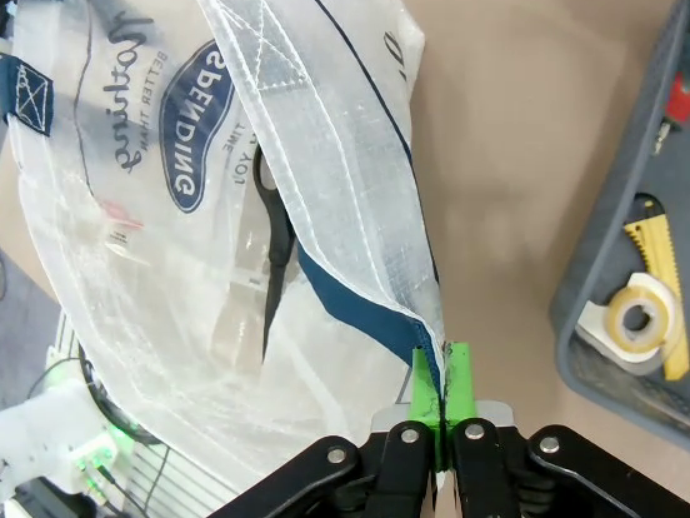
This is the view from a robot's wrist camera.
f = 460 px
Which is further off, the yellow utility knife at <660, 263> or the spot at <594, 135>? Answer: The spot at <594, 135>
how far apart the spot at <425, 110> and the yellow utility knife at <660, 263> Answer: About 21.9 centimeters
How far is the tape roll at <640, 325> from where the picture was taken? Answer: About 28.4 centimeters
